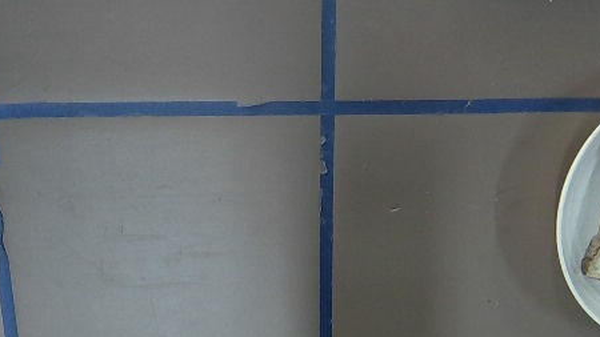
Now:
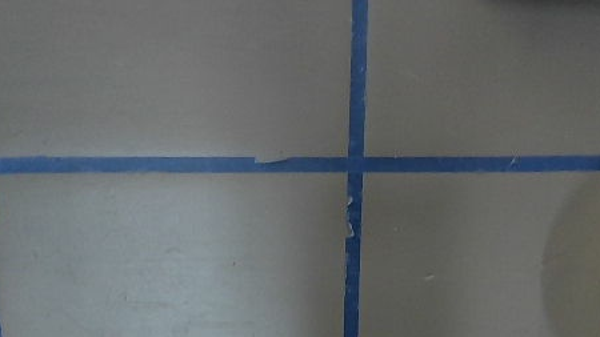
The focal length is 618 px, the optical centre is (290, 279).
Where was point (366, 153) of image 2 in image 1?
[336, 98]
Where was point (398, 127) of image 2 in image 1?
[364, 72]
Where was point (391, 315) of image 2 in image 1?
[361, 244]
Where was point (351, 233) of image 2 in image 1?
[324, 170]
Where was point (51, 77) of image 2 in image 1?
[51, 29]
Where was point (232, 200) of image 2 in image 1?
[217, 140]
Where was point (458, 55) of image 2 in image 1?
[417, 6]
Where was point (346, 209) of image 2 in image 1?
[319, 148]
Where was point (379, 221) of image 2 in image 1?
[349, 159]
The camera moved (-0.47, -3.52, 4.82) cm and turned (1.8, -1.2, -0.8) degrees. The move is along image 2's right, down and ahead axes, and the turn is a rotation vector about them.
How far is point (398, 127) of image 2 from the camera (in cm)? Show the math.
Match in image 1: (364, 72)
Lens distortion: small
Corrected for the turn = (364, 72) rotated by (-1.8, 1.2, 0.8) degrees = (379, 94)
Disparity in y = 94 - 127 = -33 px
Pixels from centre = 94 - 279 = -185 px
Depth = (focal length * move down - pixels from centre * move ahead) / disparity = (618 * (-3.52) - (-185) * 4.82) / (-33) = (-2175.36 - (-891.7)) / (-33) = -1283.66 / (-33) = 38.9 cm
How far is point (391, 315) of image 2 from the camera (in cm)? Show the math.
Match in image 1: (361, 244)
Lens distortion: small
Corrected for the turn = (361, 244) rotated by (-1.8, 1.2, 0.8) degrees = (374, 264)
Disparity in y = 264 - 315 = -51 px
Pixels from centre = 264 - 279 = -15 px
Depth = (focal length * move down - pixels from centre * move ahead) / disparity = (618 * (-3.52) - (-15) * 4.82) / (-51) = (-2175.36 - (-72.3)) / (-51) = -2103.06 / (-51) = 41.2 cm
